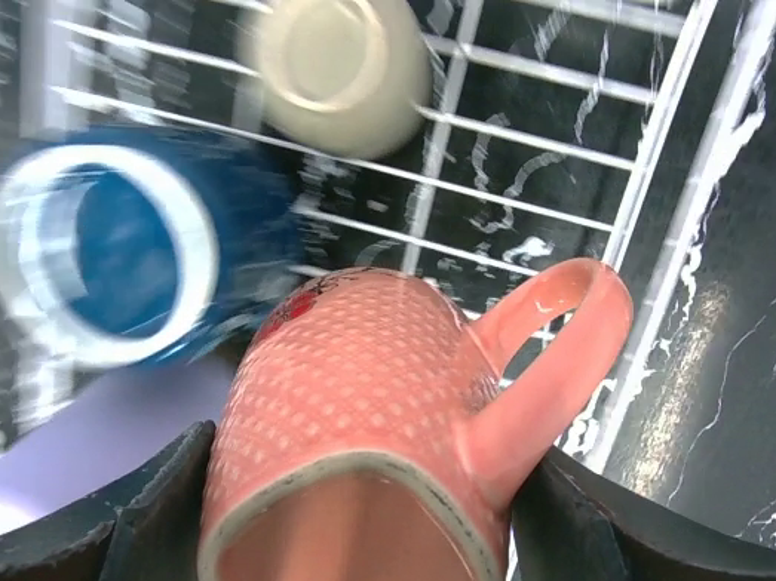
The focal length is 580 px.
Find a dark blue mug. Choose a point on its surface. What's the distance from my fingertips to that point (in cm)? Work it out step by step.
Where the fingertips would meet: pixel (366, 437), depth ≈ 14.9 cm
Dark blue mug: pixel (138, 245), depth ≈ 18.7 cm
Forward = object depth − fingertip depth = 18.7 − 14.9 = 3.8 cm
Right of the fingertips ≈ -7.4 cm
Down from the fingertips ≈ -5.7 cm
Distance = √(forward² + right² + down²) = √(3.8² + (-7.4)² + (-5.7)²) = 10.1 cm
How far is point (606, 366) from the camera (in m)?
0.12
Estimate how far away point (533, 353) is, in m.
0.30
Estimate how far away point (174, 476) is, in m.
0.10
